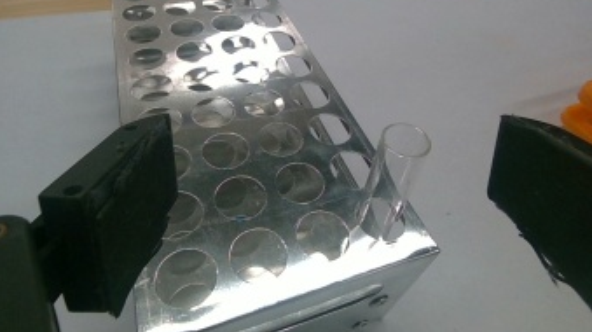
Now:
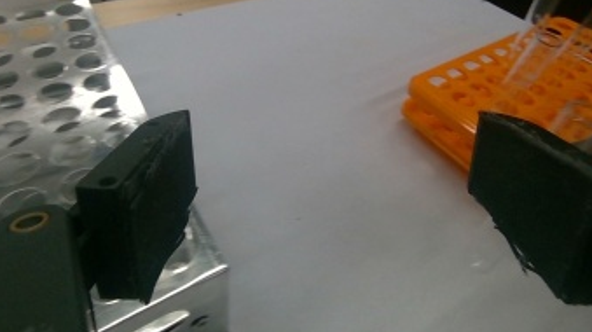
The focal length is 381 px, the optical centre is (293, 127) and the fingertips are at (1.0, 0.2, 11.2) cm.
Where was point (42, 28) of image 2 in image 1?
out of view
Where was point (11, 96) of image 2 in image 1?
[199, 43]
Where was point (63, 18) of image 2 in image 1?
out of view
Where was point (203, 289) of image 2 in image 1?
[412, 266]
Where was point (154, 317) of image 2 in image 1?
[359, 287]
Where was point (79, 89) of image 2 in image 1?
[260, 45]
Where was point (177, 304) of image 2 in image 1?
[384, 278]
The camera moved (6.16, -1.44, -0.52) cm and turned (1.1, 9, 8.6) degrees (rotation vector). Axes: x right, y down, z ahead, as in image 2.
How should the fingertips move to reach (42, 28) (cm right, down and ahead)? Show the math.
In image 1: out of view, so can't triangulate
Depth by eye ≈ 24.7 cm
Right of the camera ≈ -16.5 cm
Down from the camera ≈ -6.5 cm
Offset = (right, down, depth) − fingertips = (-16.5, -6.5, 24.7) − (1.0, 0.2, 11.2) = (-17.5, -6.7, 13.5) cm
Would the fingertips close on that exact spot? no
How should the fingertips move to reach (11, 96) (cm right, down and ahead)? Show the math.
In image 1: (199, 43)
Lens distortion: small
With the camera's turn undone = (199, 43) rotated by (-1.1, -9, -8.6) degrees = (121, 67)
Parallax in x = 121 − 11 = 110 px
Pixels from centre = 121 − 293 = -172 px
Depth = (focal length × move right − pixels from centre × move ahead) / parallax = (381 × 6.16 − (-172) × (-0.52)) / 110 = (2346.96 − 89.44) / 110 = 2257.52 / 110 = 20.5 cm
Right of the camera ≈ -15.4 cm
Down from the camera ≈ -1.7 cm
Offset = (right, down, depth) − fingertips = (-15.4, -1.7, 20.5) − (1.0, 0.2, 11.2) = (-16.4, -1.9, 9.3) cm
Would the fingertips close on that exact spot? no
